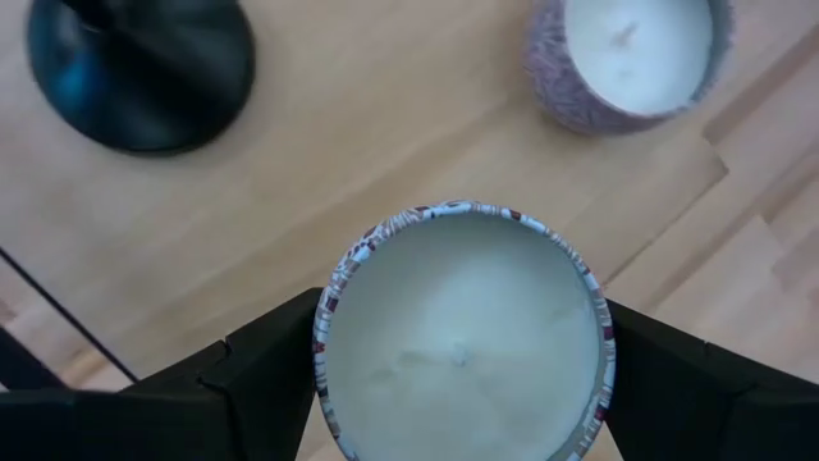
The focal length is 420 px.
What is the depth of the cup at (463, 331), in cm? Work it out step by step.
Actual size ~ 6.1 cm
Endpoints: (314, 331), (612, 331)
Size in pixels = 612 - 314 = 298 px
Depth = focal length * actual size / size in pixels = 420 * 6.1 / 298 = 8.6 cm
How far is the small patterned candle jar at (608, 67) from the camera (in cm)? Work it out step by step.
Actual size ~ 6.5 cm
Endpoints: (526, 67), (721, 67)
Size in pixels = 721 - 526 = 195 px
Depth = focal length * actual size / size in pixels = 420 * 6.5 / 195 = 14.0 cm
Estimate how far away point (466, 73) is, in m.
0.16
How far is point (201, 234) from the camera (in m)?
0.15
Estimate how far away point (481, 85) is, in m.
0.16
